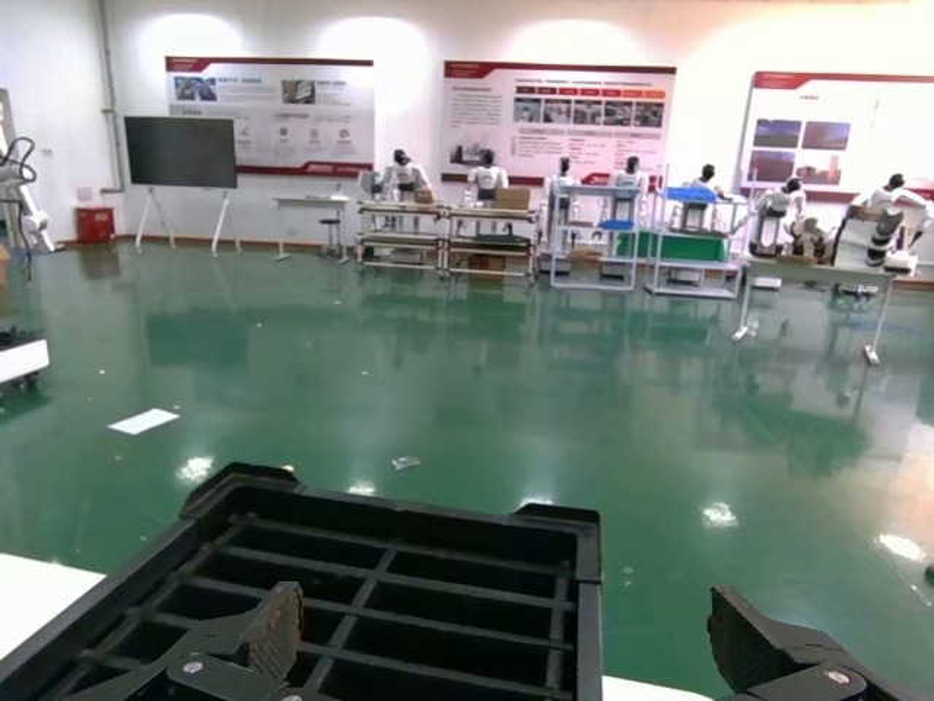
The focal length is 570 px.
Query: Depth of the dark screen from the viewer? Roughly is fine.
Result: Its depth is about 7.7 m.
Query: 0.52 m wide hole, the dark screen pass or not
Result: No
Query: How long would the dark screen be if I held it up to a ruler? Roughly is fine.
Result: around 1.5 m
